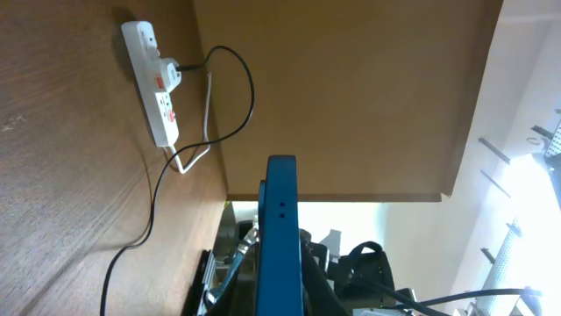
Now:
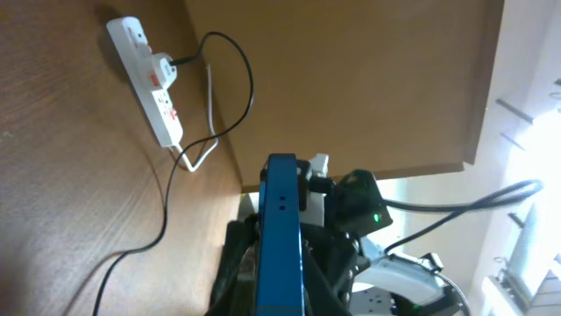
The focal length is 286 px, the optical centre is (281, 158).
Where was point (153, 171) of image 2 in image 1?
[146, 169]
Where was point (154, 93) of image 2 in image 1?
[157, 95]
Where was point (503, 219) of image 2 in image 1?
[476, 253]
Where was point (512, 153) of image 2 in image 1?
[490, 191]
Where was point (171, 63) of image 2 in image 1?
[177, 69]
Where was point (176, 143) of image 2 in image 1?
[171, 144]
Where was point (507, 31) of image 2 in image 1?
[492, 75]
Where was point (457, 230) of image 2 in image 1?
[432, 260]
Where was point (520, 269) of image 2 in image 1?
[488, 305]
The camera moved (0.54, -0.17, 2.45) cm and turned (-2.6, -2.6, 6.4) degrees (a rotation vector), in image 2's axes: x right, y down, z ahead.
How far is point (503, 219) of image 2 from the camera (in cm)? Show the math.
Same point in image 1: (476, 253)
Lens distortion: small
Without the rotation = (476, 253) rotated by (2.6, 2.6, -6.4) degrees = (502, 218)
Shift in x = 502 − 503 = -1 px, too small to triangulate
Estimated depth ≈ 295.3 cm
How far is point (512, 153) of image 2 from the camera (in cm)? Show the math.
Same point in image 1: (490, 191)
Lens distortion: small
Without the rotation = (490, 191) rotated by (2.6, 2.6, -6.4) degrees = (512, 154)
Shift in y = 154 − 153 = 1 px, too small to triangulate
Estimated depth ≈ 267.6 cm
